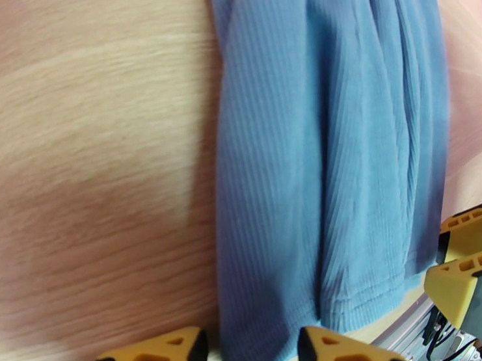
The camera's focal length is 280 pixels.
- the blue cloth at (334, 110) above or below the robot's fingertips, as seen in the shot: above
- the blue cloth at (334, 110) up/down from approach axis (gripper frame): 7 cm up
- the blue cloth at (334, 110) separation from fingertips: 8 cm
